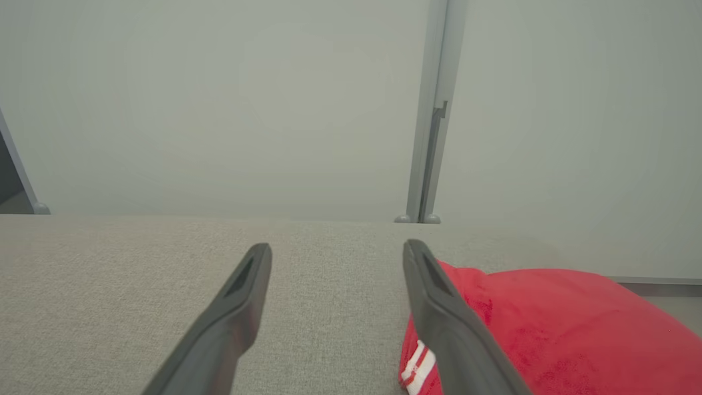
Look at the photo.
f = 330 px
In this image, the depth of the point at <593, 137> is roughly 70.4 centimeters.
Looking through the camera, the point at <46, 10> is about 55.9 centimeters away.
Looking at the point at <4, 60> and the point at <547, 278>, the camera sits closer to the point at <547, 278>.
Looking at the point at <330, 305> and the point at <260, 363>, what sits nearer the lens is the point at <260, 363>.
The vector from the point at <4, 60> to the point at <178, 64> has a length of 35.9 centimeters.
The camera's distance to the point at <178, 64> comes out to 62.5 centimeters.
